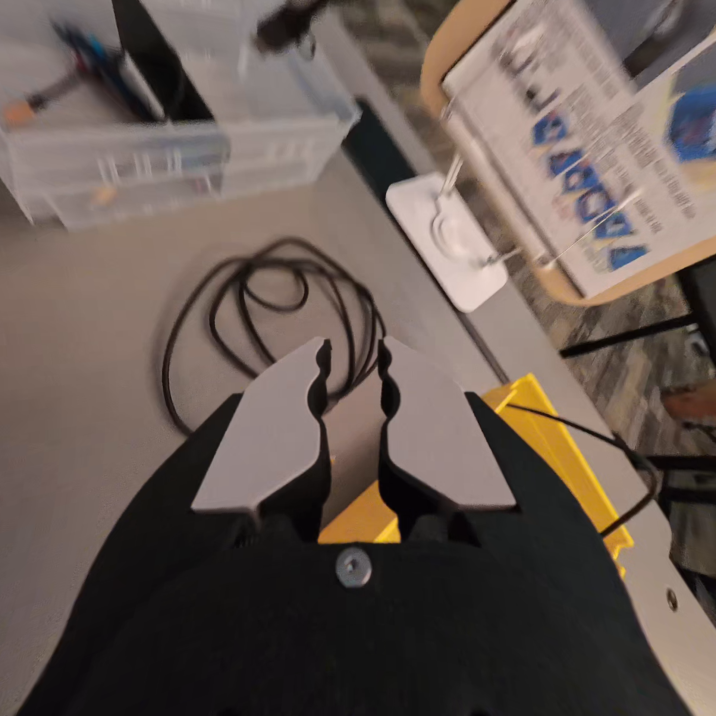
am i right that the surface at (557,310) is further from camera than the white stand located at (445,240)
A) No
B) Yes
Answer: B
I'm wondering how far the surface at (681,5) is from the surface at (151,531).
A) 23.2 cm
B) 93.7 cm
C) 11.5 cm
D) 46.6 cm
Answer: D
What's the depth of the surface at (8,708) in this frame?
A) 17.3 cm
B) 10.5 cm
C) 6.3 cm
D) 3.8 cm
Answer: A
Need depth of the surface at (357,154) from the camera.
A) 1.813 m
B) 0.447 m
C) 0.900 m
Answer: B
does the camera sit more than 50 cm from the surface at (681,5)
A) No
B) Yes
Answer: A
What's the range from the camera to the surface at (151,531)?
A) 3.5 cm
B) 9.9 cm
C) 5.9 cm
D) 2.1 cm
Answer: C
